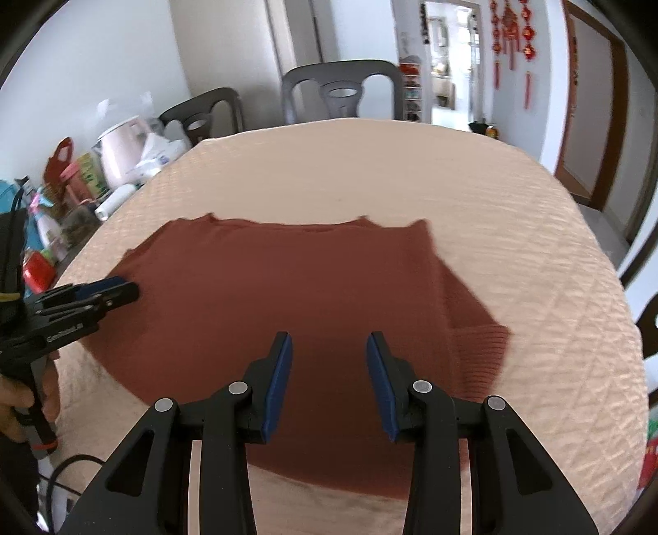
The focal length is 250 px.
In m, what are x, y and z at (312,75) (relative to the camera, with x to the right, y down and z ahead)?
(-0.047, -0.636, 0.620)

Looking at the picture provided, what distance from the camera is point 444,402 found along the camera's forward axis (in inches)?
2.60

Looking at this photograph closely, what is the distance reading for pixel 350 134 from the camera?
1.464 feet

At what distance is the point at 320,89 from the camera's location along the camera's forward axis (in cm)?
65.5

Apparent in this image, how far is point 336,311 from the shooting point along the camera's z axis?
15.8 centimetres

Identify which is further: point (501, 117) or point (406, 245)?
point (501, 117)

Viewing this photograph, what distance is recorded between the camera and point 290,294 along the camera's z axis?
174mm

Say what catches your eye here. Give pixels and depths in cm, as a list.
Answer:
- cover (535, 247): 18.8 cm

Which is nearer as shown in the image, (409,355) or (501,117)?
(409,355)

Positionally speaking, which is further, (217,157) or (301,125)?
(301,125)

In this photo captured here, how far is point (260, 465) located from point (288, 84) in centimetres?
90.7

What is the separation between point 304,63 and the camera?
86.8cm

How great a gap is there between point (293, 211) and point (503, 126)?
303.1cm

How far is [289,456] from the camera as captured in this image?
0.104 m

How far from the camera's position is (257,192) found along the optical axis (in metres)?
0.322

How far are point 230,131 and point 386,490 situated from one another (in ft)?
3.260

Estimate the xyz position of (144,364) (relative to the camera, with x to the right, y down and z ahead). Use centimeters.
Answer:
(-13.7, 6.6, 14.6)

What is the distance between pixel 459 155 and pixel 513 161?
11.5cm
